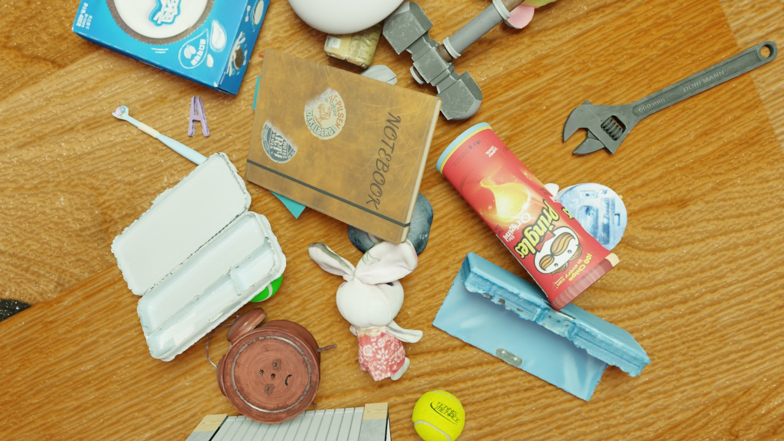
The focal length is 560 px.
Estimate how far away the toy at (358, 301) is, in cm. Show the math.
Edge pixels: (381, 241), (381, 380)
Real span across the view ≈ 16.9 cm
Span in pixels = 380 − 241 = 139 px
Distance from the camera = focal length × real span / span in pixels = 560 × 16.9 / 139 = 68.1 cm
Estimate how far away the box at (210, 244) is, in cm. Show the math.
Edge pixels: (138, 315), (267, 219)
Real span across the view ≈ 19.5 cm
Span in pixels = √((267 − 138)² + (315 − 219)²) = 161 px
Distance from the camera = focal length × real span / span in pixels = 560 × 19.5 / 161 = 67.8 cm
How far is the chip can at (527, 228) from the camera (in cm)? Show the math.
Edge pixels: (462, 133), (590, 286)
Real span across the view ≈ 22.5 cm
Span in pixels = √((590 − 462)² + (286 − 133)²) = 199 px
Distance from the camera = focal length × real span / span in pixels = 560 × 22.5 / 199 = 63.3 cm
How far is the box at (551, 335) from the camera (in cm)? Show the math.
Edge pixels: (452, 283), (637, 375)
Real span across the view ≈ 25.1 cm
Span in pixels = √((637 − 452)² + (375 − 283)²) = 207 px
Distance from the camera = focal length × real span / span in pixels = 560 × 25.1 / 207 = 67.9 cm
